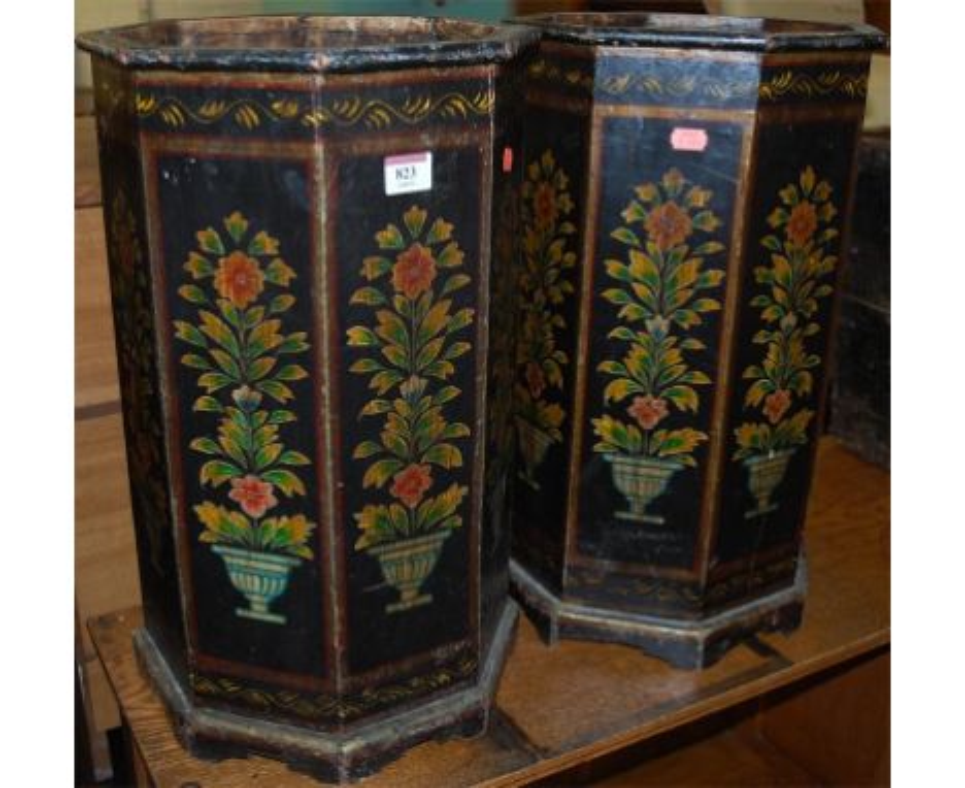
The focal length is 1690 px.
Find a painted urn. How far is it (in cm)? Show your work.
Location: (679, 322)
Opposite edges: (648, 650), (704, 19)
Size in pixels = sqrt((704 - 648)**2 + (650 - 19)**2) = 633 px
Real size ~ 48.2 cm
Depth = focal length * real size / size in pixels = 1690 * 48.2 / 633 = 128.7 cm
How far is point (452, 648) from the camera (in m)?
1.25
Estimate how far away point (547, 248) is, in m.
1.30
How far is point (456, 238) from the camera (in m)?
1.14
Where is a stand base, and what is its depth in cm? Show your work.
Location: (658, 630)
Opposite edges: (528, 617), (796, 628)
Size in pixels = sqrt((796 - 528)**2 + (628 - 617)**2) = 268 px
Real size ~ 21.9 cm
Depth = focal length * real size / size in pixels = 1690 * 21.9 / 268 = 138.1 cm
